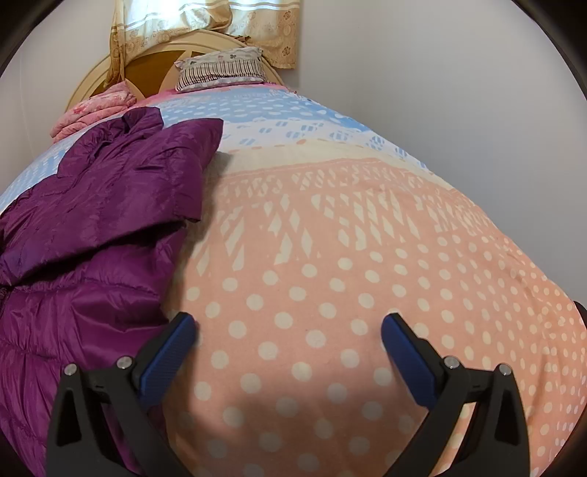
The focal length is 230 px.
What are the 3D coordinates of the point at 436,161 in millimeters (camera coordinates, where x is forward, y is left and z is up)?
(935, -799, 471)

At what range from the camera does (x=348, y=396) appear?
83 mm

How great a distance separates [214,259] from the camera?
0.463 feet

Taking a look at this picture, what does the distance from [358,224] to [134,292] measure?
6.26 inches

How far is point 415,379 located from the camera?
0.07m

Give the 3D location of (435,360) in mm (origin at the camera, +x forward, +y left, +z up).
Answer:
(62, -55, -40)

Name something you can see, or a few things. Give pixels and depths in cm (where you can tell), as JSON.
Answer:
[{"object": "bed", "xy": [367, 257], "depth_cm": 14.6}, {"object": "striped pillow", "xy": [223, 72], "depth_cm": 102.3}, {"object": "folded pink blanket", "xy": [91, 109]}, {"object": "rounded cream headboard", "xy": [91, 79]}]

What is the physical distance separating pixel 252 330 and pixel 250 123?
405 mm

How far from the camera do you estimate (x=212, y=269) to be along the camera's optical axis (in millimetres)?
134

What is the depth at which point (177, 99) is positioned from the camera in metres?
0.76

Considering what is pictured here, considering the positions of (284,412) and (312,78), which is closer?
(284,412)

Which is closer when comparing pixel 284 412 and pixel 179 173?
pixel 284 412

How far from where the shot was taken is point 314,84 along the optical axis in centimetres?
142.6

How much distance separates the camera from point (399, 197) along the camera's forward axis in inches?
8.11

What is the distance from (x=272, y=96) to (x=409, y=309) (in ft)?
2.69

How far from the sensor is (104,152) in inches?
9.83

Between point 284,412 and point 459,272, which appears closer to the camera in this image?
point 284,412

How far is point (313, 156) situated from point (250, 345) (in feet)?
0.78
